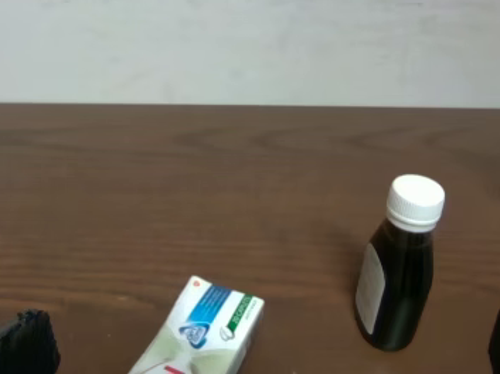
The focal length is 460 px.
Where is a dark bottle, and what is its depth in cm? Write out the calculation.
Location: (395, 274)
Edge pixels: (364, 254), (432, 269)
Span in pixels = sqrt((432 - 364)^2 + (269 - 254)^2) = 70 px
True span ≈ 4.0 cm
Distance from the camera = focal length * true span / span in pixels = 460 * 4.0 / 70 = 26.3 cm
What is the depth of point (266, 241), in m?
0.387
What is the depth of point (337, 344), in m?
0.300
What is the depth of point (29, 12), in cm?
54.9
